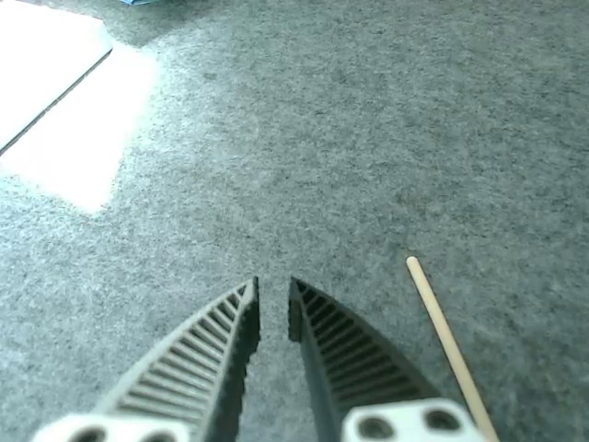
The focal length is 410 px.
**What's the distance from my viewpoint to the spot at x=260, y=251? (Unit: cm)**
21.5cm

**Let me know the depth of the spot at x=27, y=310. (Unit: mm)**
201mm

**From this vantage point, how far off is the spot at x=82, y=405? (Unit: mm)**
176mm

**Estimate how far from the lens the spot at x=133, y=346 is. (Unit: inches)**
7.5in

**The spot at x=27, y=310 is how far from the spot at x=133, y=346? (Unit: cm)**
5.9cm

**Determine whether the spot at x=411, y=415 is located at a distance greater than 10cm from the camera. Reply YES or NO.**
NO

